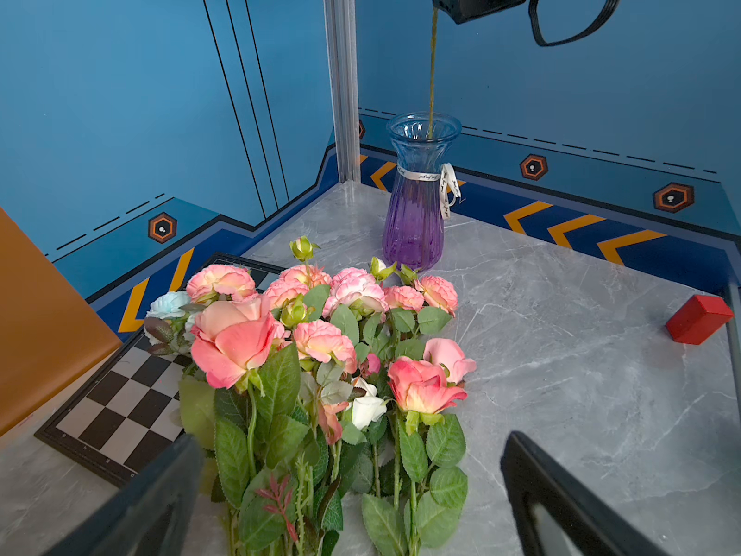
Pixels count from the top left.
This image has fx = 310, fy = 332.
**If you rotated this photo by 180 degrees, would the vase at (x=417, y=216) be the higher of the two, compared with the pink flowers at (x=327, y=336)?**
no

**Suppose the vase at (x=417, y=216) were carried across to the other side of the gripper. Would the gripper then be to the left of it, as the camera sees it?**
no

